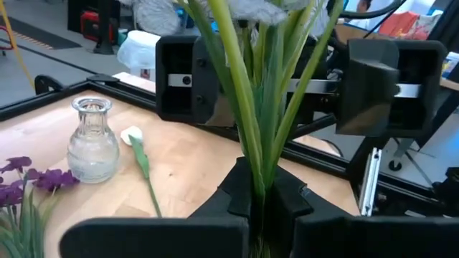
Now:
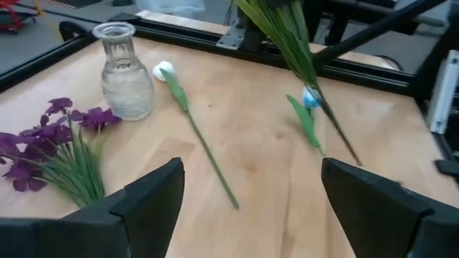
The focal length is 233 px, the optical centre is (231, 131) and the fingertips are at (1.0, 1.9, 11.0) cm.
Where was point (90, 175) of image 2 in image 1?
[32, 244]
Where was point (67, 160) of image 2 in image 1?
[10, 224]
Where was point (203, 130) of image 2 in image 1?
[160, 199]
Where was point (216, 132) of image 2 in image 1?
[172, 203]
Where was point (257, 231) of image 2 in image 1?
out of view
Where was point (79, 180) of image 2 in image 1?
[19, 249]
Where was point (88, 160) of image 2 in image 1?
[34, 227]
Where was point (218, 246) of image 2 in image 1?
out of view
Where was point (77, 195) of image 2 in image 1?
out of view
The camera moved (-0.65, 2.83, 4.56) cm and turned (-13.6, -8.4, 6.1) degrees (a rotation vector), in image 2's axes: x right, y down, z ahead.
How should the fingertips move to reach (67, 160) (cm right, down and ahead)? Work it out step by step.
In image 1: (10, 224)
Lens distortion: small, but the parallax is too slight for a reliable depth
Estimated depth ≈ 27.6 cm
Right of the camera ≈ -19.7 cm
Down from the camera ≈ 3.5 cm
From the fingertips = (right, down, depth) - fingertips = (-19.7, 3.5, 27.6) - (1.0, 1.9, 11.0) = (-20.7, 1.6, 16.6) cm
Between the fingers? no
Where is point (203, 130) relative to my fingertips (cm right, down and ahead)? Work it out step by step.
In image 1: (160, 199)
Lens distortion: small
Corrected for the turn = (160, 199) rotated by (13.6, 8.4, -6.1) degrees = (202, 146)
Shift in y = 146 - 130 = 16 px
Pixels from centre = 146 - 131 = 15 px
Depth = (focal length · move down - pixels from centre · move ahead) / shift = (233 · 2.83 - 15 · 4.56) / 16 = (659.39 - 68.4) / 16 = 590.99 / 16 = 36.9 cm
Right of the camera = (x - centre x) · depth / focal length = (203 - 231) · 36.9 / 233 = -4.4 cm
Down from the camera = (y - centre y) · depth / focal length = (130 - 131) · 36.9 / 233 = -0.2 cm
From the fingertips = (right, down, depth) - fingertips = (-4.4, -0.2, 36.9) - (1.0, 1.9, 11.0) = (-5.4, -2.1, 25.9) cm
Between the fingers? no
